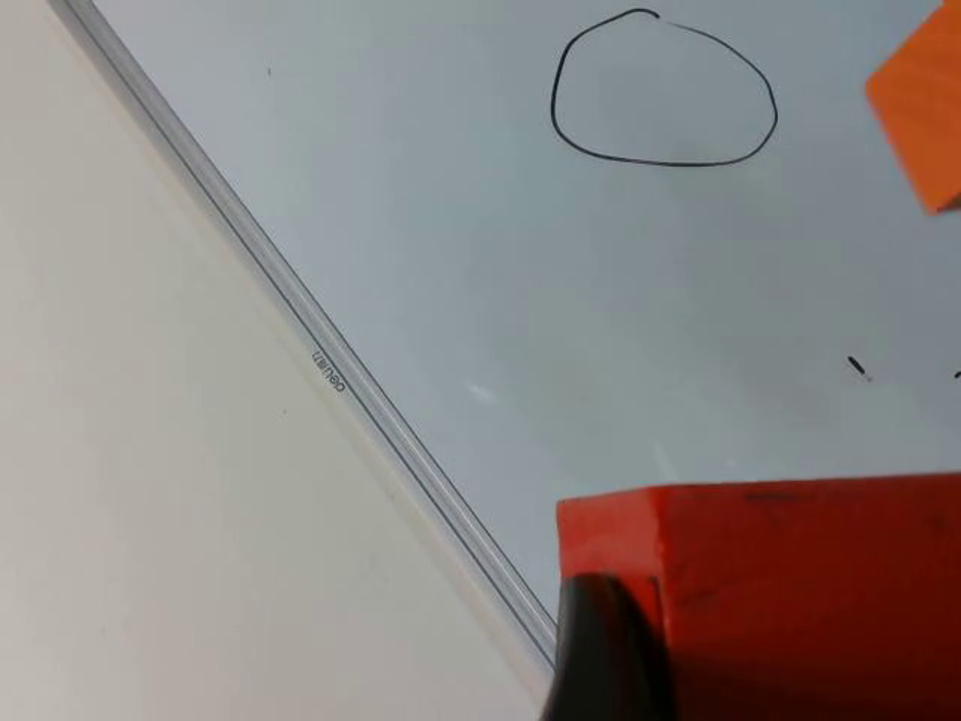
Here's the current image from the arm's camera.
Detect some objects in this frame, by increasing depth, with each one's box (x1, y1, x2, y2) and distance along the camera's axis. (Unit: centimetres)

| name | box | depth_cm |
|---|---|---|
| orange block | [866, 0, 961, 213] | 27.9 |
| whiteboard | [95, 0, 961, 608] | 40.7 |

